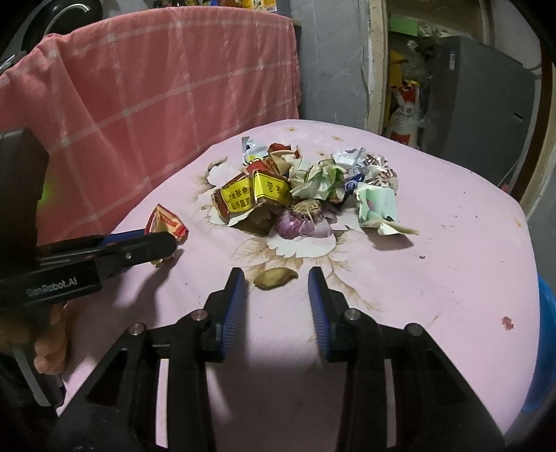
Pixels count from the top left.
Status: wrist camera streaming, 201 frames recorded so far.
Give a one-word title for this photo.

Cleanup

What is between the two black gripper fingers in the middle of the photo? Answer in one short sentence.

A small brown object is between the fingers.

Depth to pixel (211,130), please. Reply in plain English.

Roughly 33.3 cm.

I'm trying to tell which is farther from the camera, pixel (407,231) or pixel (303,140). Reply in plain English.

I'd go with pixel (303,140).

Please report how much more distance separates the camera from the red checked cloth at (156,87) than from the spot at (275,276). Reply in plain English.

Close to 8.8 cm.

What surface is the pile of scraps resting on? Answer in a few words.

a pale pink tabletop

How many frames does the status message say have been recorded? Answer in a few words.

201 frames

